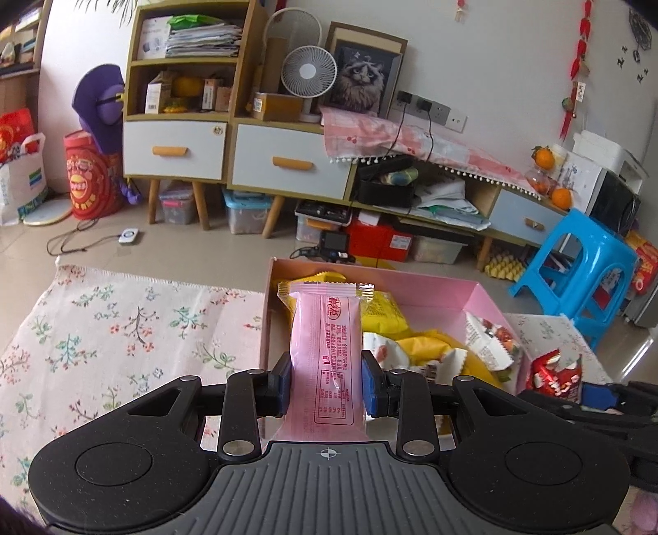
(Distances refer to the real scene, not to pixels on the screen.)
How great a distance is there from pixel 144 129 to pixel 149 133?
0.078ft

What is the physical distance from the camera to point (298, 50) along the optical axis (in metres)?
0.766

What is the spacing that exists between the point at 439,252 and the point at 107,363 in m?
1.131

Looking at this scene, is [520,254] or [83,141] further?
[520,254]

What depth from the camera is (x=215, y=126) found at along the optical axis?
778 mm

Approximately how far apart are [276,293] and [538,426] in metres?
0.259

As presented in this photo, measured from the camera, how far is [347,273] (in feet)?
1.054

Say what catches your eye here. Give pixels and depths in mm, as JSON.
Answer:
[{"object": "pink box", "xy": [472, 302], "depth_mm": 350}, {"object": "floral-cloth table", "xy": [123, 329], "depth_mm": 239}, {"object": "pink wafer packet", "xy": [326, 353], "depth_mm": 135}]

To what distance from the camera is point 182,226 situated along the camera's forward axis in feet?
3.314

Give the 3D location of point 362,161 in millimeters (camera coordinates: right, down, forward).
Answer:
(99, -375, 887)

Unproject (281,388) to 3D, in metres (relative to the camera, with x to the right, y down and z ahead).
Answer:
(-0.017, 0.036, 0.100)

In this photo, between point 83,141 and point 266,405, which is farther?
point 83,141

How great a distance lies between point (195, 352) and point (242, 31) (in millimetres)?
876

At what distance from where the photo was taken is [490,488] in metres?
0.043

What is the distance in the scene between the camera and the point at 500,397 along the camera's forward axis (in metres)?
0.079

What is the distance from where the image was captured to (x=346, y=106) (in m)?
1.001

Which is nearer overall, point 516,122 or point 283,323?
point 283,323

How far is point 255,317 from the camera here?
11.58 inches
